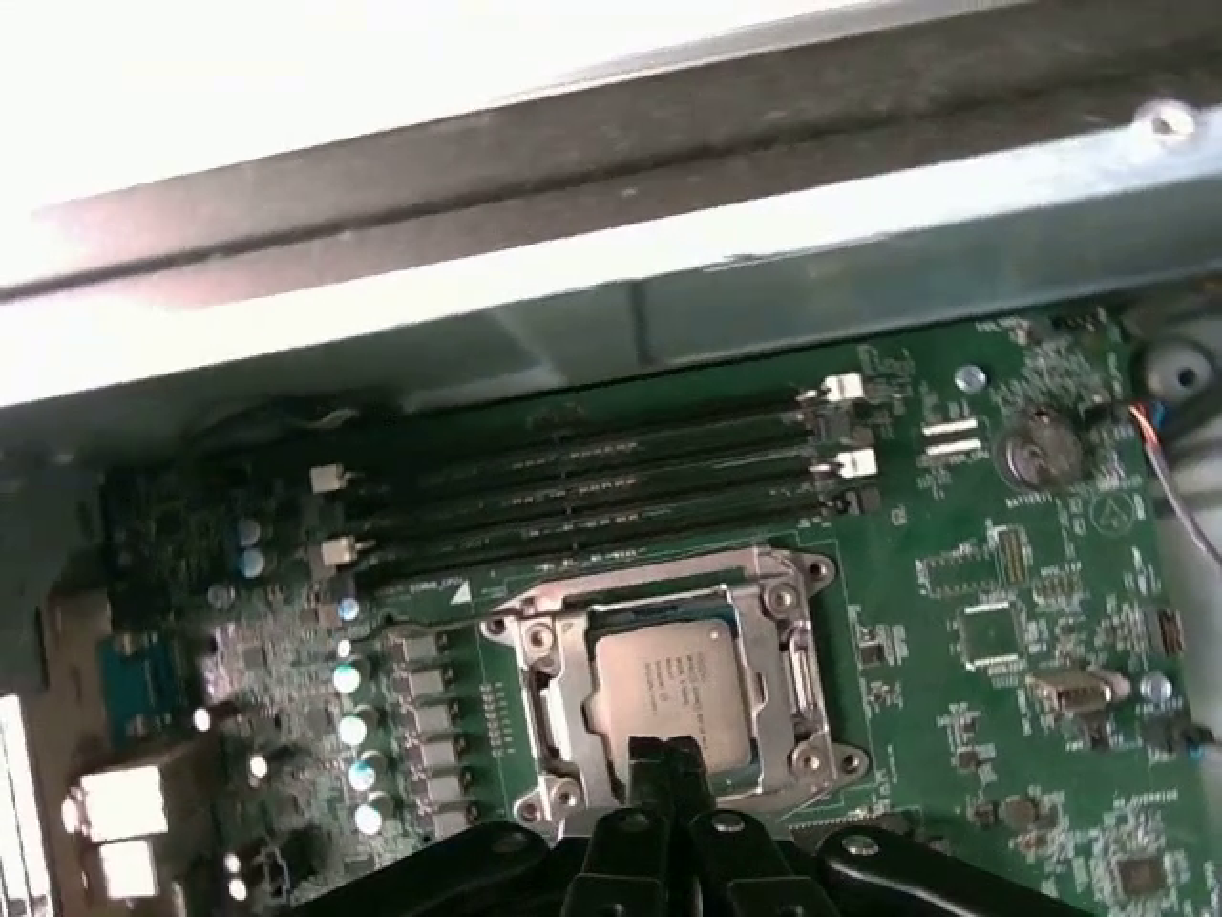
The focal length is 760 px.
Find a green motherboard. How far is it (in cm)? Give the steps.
Position in the image: (333, 581)
Opposite edges: (221, 741), (1168, 606)
Span in the image = sqrt((1168 - 221)**2 + (741 - 606)**2) = 957 px
Actual span ~ 27.9 cm
Depth = focal length * actual span / span in the image = 760 * 27.9 / 957 = 22.2 cm
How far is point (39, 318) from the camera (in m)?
0.074
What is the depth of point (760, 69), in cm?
6.9
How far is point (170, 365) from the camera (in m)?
0.074
